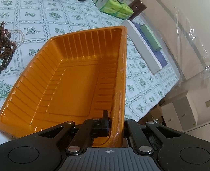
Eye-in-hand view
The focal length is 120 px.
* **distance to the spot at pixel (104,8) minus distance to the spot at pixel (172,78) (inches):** -12.8
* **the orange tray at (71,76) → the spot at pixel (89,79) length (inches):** 1.8
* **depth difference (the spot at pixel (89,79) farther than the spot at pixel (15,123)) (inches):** 3.2
